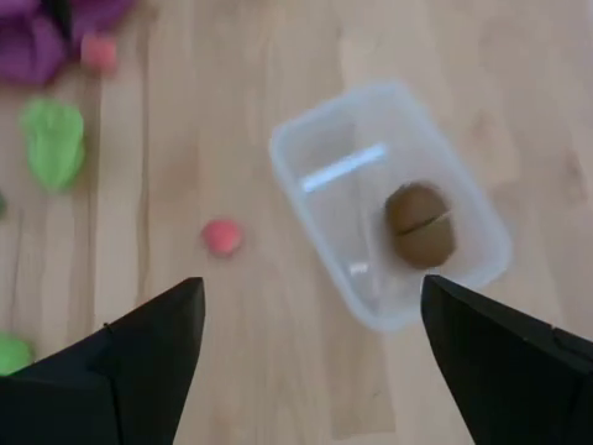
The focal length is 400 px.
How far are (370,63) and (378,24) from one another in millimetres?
46

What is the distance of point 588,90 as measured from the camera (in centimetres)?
37.4

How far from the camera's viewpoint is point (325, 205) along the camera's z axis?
0.347 metres

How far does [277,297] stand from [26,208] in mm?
242

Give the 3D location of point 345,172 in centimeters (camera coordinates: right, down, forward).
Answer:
(4.2, -4.4, 35.5)

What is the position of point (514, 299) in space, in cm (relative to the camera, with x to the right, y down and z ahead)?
(17.2, 6.1, 32.6)

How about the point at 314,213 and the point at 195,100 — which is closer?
the point at 314,213

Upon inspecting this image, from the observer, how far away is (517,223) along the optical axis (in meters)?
0.342

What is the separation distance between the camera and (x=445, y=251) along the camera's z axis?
0.960 ft

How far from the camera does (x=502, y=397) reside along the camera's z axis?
0.075m

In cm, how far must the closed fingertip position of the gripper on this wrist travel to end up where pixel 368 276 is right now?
23.0

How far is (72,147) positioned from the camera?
1.086ft

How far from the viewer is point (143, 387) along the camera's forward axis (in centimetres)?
6.8

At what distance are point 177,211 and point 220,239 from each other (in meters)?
0.056

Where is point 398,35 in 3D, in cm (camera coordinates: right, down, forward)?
(9.7, -18.0, 39.2)

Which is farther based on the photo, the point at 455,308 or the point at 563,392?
the point at 455,308

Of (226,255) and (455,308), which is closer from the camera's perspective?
(455,308)

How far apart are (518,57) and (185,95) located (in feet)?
1.029

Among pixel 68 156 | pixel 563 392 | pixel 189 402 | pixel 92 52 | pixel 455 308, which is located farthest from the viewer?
pixel 92 52

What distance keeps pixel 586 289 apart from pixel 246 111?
0.320 metres

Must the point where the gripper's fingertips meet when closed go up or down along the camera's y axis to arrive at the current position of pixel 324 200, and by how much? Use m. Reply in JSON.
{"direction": "up", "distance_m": 0.038}

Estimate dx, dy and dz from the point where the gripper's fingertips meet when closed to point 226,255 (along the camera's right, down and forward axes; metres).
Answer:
(-0.063, 0.009, 0.227)

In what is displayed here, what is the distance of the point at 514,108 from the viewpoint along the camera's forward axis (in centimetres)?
37.0

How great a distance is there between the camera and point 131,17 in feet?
1.318

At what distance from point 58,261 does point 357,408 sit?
0.908ft

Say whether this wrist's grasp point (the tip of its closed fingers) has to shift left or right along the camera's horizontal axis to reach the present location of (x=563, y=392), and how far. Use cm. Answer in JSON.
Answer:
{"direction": "right", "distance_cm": 3.6}

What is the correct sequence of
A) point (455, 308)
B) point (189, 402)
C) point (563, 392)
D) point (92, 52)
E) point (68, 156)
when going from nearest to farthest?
point (563, 392), point (455, 308), point (189, 402), point (68, 156), point (92, 52)
